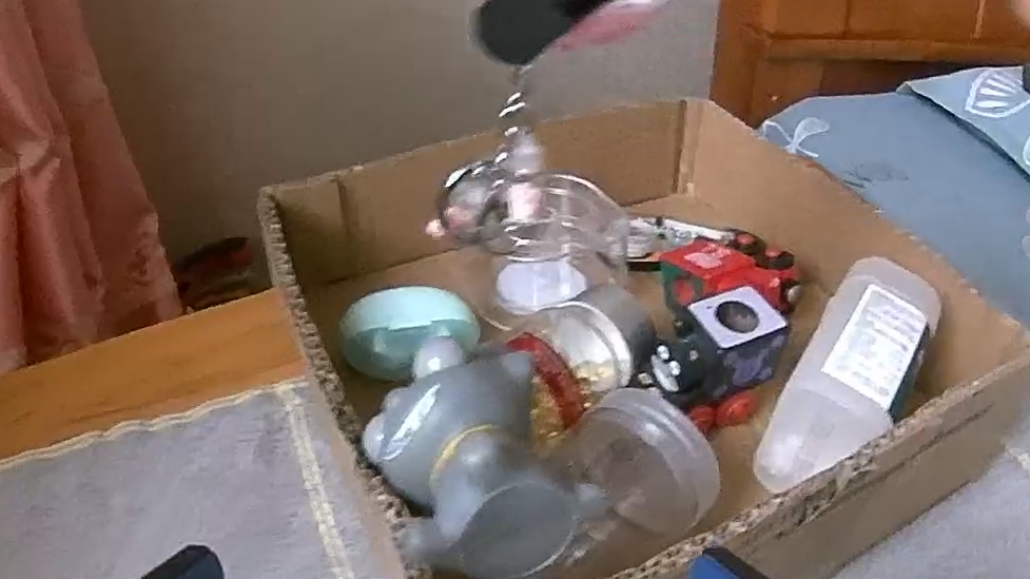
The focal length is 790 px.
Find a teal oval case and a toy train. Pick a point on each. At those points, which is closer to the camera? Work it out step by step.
Teal oval case: pixel (408, 321), depth ≈ 31.6 cm
Toy train: pixel (719, 338), depth ≈ 26.1 cm
Comparison: 26.1 < 31.6
Closer to the camera: toy train
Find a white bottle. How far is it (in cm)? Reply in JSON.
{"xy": [846, 381], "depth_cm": 23.2}
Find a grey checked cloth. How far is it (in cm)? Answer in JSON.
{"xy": [172, 495], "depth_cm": 29.6}
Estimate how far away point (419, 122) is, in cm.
86.1
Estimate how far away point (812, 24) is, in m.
0.716
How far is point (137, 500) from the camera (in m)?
0.294
